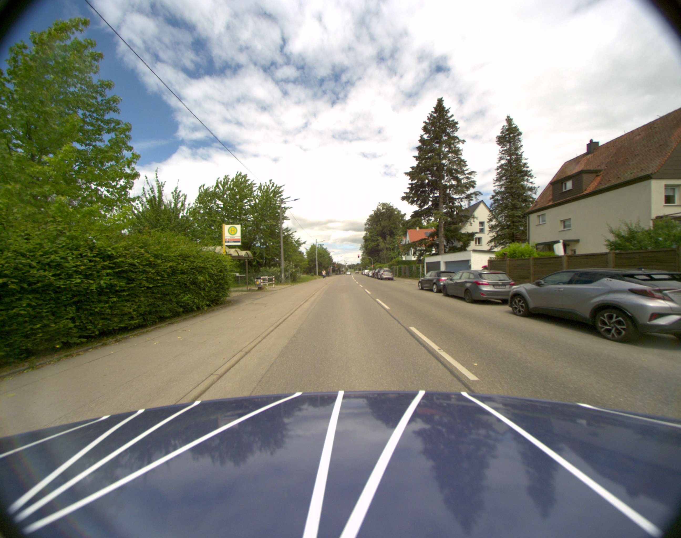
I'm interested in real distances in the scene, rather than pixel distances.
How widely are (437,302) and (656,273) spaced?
22.7 feet

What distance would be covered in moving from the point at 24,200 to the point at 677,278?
53.9ft

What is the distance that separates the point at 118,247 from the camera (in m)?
6.21

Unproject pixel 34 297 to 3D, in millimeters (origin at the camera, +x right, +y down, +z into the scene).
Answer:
(-4872, 408, 3786)

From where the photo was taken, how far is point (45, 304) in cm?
402

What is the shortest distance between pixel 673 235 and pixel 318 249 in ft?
173

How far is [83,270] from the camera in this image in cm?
461

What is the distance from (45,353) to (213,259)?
577 centimetres

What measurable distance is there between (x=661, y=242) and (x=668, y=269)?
3.96 meters

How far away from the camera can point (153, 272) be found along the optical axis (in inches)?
247

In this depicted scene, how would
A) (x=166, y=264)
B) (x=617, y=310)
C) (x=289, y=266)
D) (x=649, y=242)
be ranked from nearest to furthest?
(x=617, y=310) → (x=166, y=264) → (x=649, y=242) → (x=289, y=266)

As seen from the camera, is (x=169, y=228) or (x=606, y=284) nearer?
(x=606, y=284)

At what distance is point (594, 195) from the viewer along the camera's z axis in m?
17.3

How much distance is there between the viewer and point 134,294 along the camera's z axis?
5.66m

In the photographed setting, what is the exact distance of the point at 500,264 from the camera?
15.3 metres

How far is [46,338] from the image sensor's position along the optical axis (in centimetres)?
403

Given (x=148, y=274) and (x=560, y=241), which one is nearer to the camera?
(x=148, y=274)

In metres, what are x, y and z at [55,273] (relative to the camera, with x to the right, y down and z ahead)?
(-5.18, 0.04, 4.31)

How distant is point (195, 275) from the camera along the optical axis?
26.1ft

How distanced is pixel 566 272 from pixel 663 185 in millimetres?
10974

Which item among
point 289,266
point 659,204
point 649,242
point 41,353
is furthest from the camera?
point 289,266

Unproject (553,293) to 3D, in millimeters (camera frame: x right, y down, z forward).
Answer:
(5667, 586, 6406)

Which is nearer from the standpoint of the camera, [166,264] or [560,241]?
[166,264]
